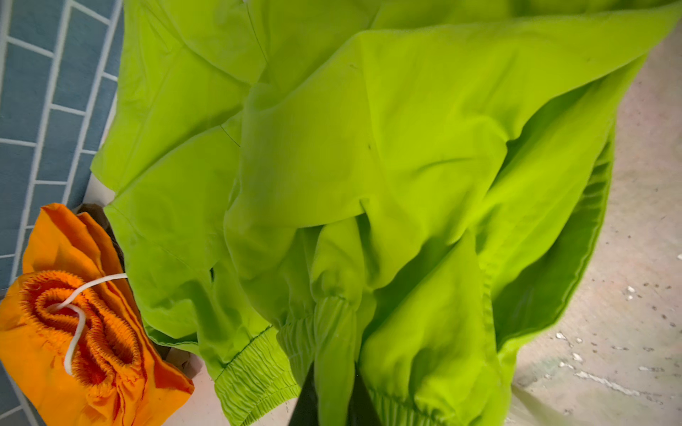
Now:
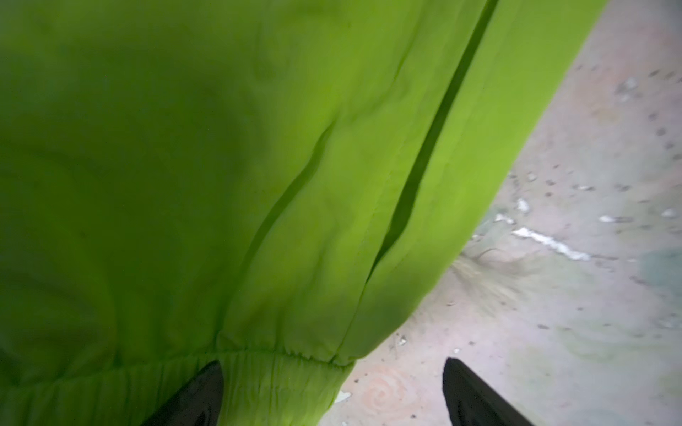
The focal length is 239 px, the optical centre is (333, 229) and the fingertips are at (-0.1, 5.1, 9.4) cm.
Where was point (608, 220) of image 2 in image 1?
[645, 369]
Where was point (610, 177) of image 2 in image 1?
[637, 342]
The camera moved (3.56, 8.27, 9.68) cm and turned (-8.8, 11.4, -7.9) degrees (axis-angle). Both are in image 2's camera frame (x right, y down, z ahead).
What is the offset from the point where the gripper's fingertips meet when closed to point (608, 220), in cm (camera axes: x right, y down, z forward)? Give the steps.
Same point in image 1: (645, 369)
Lens distortion: small, but non-square pixels can throw off triangulation
Estimated depth ≈ 10.0 cm
Right of the camera = (x - centre x) * depth / focal length = (608 - 333) * 10.0 / 239 = 11.5 cm
Down from the camera = (y - centre y) * depth / focal length = (220 - 229) * 10.0 / 239 = -0.4 cm
Offset = (right, down, depth) - fingertips = (11.5, -0.4, 10.0) - (-0.1, 5.1, 9.4) = (11.6, -5.5, 0.6) cm
If I closed now, would that point be between the fingertips? no
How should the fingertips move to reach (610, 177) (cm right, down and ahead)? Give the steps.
Same point in image 1: (637, 342)
Lens distortion: small, but non-square pixels can throw off triangulation
Estimated depth ≈ 9.7 cm
Right of the camera = (x - centre x) * depth / focal length = (610 - 333) * 9.7 / 239 = 11.2 cm
Down from the camera = (y - centre y) * depth / focal length = (177 - 229) * 9.7 / 239 = -2.1 cm
Offset = (right, down, depth) - fingertips = (11.2, -2.1, 9.7) - (-0.1, 5.1, 9.4) = (11.3, -7.2, 0.3) cm
If I closed now, would that point be between the fingertips? no
